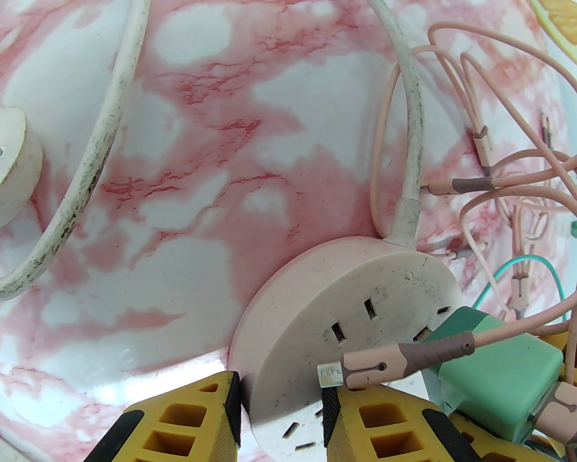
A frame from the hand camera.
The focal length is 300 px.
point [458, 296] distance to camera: 10.3 cm
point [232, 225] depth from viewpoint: 10.0 cm
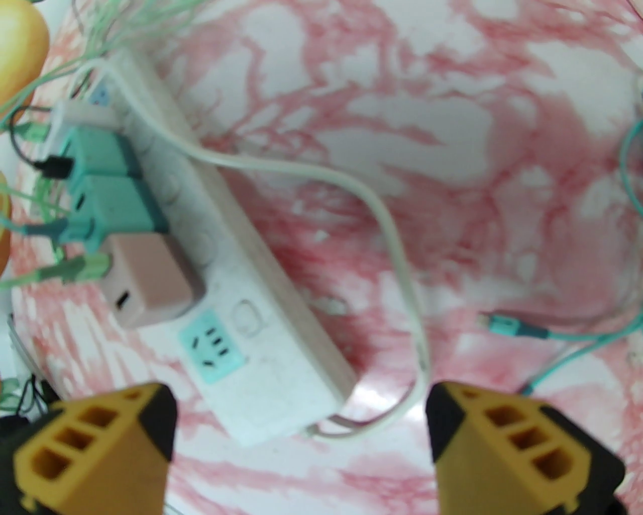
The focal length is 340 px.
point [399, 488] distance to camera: 15.4 cm
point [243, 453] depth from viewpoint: 20.0 cm
